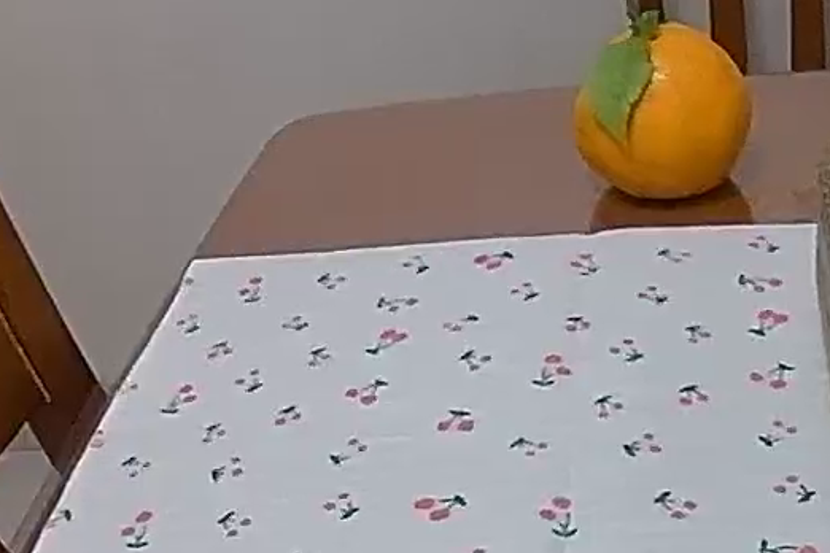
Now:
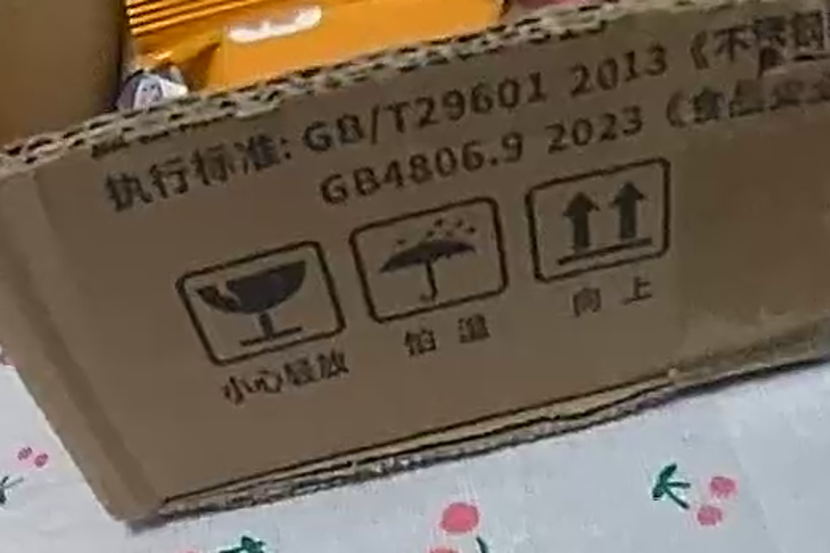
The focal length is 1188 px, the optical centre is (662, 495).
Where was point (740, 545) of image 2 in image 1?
out of view
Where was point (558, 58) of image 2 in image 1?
out of view
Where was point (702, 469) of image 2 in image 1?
out of view
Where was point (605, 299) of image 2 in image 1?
out of view
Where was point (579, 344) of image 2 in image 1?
out of view
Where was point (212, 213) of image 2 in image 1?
out of view
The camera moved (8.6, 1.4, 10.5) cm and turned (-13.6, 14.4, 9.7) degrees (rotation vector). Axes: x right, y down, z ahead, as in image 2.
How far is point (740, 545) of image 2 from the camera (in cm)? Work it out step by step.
In image 1: out of view, so can't triangulate
Depth ≈ 18.5 cm
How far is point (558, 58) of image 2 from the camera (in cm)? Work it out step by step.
In image 1: out of view, so can't triangulate
Depth ≈ 13.5 cm
